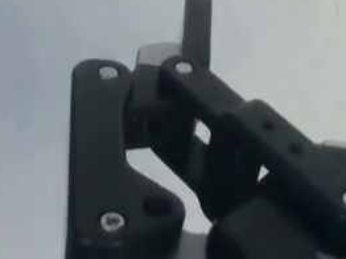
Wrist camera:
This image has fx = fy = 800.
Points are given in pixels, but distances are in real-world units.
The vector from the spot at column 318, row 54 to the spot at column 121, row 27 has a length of 10.8 centimeters.
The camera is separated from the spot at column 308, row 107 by 46.3 centimeters.
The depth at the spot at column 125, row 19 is 42.4 centimeters.
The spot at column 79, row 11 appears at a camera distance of 42.1 centimeters.
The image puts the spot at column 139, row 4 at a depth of 41.7 centimeters.
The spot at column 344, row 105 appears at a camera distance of 46.1 centimeters.
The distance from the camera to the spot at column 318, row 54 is 43.7 centimeters.
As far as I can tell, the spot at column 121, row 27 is 42.7 centimeters from the camera.
